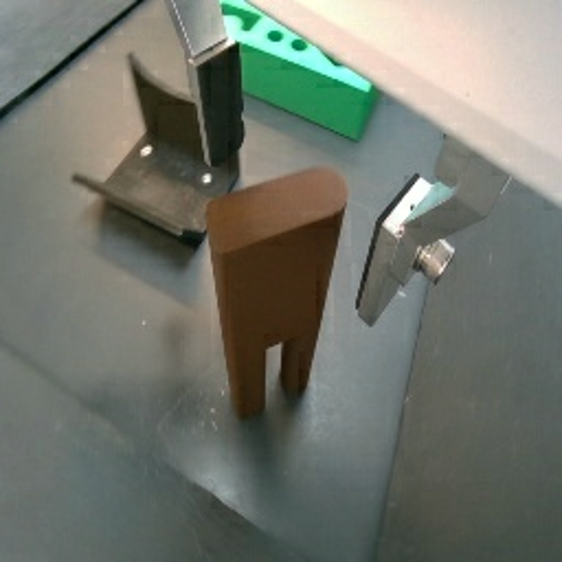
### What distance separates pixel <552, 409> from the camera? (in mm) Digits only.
187

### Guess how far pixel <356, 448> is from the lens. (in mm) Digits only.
251

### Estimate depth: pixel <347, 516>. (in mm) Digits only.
231

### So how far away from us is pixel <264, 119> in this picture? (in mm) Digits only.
418

